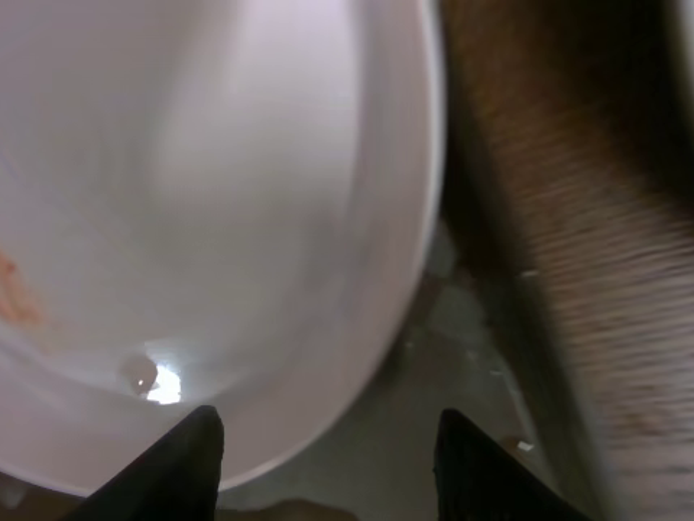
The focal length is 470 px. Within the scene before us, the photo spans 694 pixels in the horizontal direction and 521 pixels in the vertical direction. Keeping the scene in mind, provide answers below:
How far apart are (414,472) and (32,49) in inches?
6.11

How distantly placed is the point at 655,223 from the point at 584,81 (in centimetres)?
3.3

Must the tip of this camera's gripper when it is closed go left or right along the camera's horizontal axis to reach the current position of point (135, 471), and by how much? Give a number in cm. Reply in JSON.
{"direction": "left", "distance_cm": 2.6}

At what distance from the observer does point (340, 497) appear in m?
0.138

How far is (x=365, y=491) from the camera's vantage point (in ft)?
0.443

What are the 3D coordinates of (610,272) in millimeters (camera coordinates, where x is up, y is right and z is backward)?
(-3, 58, -105)

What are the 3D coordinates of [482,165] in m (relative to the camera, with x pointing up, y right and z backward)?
(0.021, 0.030, -0.107)

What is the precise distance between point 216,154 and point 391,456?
0.307 feet

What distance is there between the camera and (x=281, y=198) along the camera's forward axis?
4.53 inches

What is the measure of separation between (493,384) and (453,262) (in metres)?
0.032

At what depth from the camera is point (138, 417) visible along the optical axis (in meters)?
0.138

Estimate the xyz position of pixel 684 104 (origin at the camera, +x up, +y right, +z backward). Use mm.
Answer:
(31, 66, -94)

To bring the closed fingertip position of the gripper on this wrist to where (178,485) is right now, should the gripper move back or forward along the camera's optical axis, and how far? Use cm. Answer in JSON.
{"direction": "back", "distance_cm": 2.5}

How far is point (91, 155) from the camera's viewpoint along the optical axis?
0.126 metres

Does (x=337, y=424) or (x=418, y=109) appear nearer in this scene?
(x=418, y=109)

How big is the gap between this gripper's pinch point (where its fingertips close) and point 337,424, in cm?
4.0

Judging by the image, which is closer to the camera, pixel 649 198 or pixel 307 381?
pixel 649 198

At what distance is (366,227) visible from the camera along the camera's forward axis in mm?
110

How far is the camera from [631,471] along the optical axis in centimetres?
11.3

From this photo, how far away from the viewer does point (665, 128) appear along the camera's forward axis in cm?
9.6

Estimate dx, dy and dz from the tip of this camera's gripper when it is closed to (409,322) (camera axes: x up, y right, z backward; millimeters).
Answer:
(19, 20, -25)

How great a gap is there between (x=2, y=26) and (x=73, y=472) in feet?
0.416

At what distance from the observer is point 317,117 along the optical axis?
108 millimetres

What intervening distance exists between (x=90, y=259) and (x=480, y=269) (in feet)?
0.359

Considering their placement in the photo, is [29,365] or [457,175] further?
[29,365]
